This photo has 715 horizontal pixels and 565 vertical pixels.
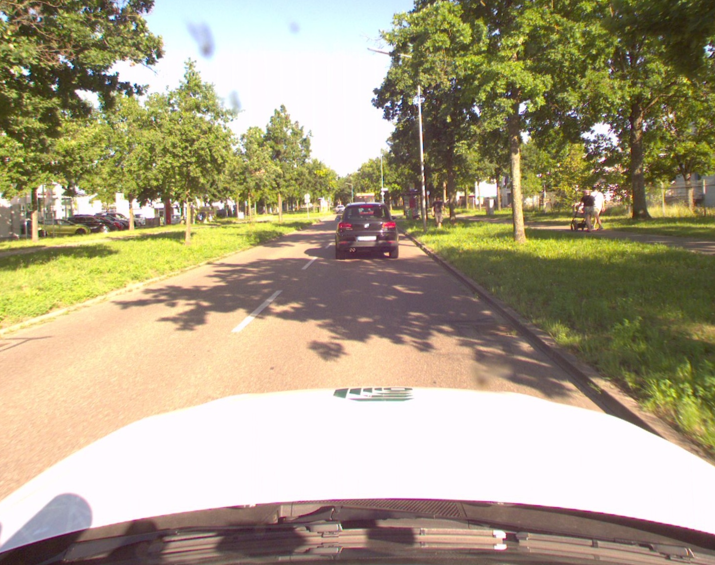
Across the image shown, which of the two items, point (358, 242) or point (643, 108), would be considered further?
point (643, 108)

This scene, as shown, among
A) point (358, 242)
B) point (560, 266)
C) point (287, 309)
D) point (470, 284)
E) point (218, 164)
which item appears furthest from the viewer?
point (218, 164)

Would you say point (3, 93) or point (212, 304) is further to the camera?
point (3, 93)

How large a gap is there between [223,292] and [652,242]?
1136 centimetres

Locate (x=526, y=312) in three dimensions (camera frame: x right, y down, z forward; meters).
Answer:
(2.18, 0.36, 6.33)

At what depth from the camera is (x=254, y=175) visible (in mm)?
32992

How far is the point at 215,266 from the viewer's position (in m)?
14.3

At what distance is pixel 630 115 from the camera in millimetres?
20476

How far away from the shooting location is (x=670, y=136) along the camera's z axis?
87.4 feet

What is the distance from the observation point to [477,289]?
8467mm

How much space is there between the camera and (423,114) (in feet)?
76.0

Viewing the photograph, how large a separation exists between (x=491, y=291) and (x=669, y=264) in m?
4.13

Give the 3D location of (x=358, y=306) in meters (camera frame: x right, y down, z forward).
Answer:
(0.03, 0.34, 7.47)

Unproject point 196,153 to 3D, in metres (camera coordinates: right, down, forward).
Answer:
(-6.77, -5.33, 19.91)

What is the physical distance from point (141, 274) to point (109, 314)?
395 centimetres

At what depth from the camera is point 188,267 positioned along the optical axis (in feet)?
46.9

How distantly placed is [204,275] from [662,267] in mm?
10041

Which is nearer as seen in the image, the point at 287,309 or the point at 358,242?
the point at 287,309

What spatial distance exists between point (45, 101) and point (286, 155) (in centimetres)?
3100

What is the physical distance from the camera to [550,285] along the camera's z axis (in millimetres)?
7512

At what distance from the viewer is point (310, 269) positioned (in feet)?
39.4

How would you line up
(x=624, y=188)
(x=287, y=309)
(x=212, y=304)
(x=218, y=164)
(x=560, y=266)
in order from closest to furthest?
(x=287, y=309) → (x=212, y=304) → (x=560, y=266) → (x=218, y=164) → (x=624, y=188)

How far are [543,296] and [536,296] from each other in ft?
0.37
